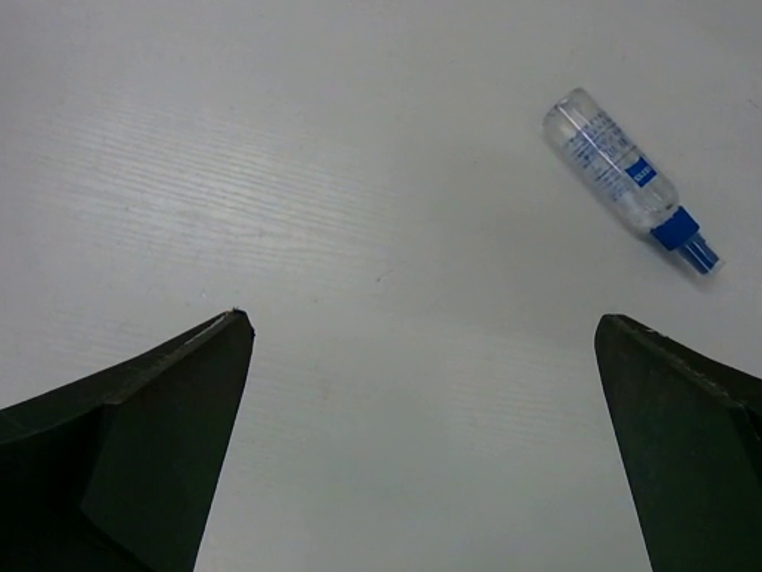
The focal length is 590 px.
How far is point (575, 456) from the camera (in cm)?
31.4
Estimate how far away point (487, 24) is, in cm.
36.8
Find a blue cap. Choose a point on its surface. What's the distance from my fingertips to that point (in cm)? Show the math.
Where the fingertips would meet: at (419, 326), depth: about 14.9 cm
Blue cap: at (678, 232), depth: about 32.3 cm
Forward = object depth - fingertip depth = 32.3 - 14.9 = 17.4 cm
Right of the fingertips: about 14.3 cm
Down from the fingertips: about -2.7 cm
Straight-line distance = sqrt(forward^2 + right^2 + down^2) = sqrt(17.4^2 + 14.3^2 + (-2.7)^2) = 22.7 cm
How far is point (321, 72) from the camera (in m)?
0.354
